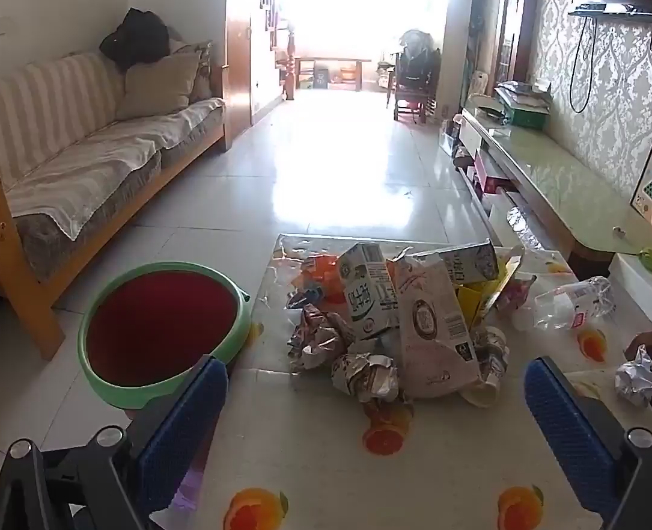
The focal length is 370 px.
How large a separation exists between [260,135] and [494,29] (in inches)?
78.27

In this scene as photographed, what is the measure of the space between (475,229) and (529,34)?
1340 millimetres

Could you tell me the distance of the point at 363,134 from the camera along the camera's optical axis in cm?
278.0

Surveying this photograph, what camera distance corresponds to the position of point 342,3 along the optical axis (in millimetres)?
3640

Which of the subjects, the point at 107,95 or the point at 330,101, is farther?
the point at 330,101

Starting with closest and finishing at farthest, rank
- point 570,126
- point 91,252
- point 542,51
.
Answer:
point 91,252 < point 570,126 < point 542,51

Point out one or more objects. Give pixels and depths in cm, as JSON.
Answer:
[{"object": "orange-print cloth", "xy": [377, 501], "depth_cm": 28.6}, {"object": "striped sofa", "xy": [76, 153], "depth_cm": 135.9}, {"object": "long low TV cabinet", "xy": [556, 177], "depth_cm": 109.0}]

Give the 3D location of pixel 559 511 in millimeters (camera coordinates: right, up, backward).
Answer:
(216, -245, -246)

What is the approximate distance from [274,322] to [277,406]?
131 mm

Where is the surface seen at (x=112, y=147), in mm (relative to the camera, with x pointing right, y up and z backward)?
(-943, 494, -1356)

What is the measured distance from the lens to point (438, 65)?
2.865 m

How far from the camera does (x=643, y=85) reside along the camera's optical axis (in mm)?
813

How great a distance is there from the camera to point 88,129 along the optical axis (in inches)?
62.66

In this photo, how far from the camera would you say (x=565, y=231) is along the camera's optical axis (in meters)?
0.819

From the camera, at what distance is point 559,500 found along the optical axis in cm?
25.6

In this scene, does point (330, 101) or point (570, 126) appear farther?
point (330, 101)

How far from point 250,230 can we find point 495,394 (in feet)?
4.394

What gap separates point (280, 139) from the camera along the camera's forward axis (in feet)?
8.611
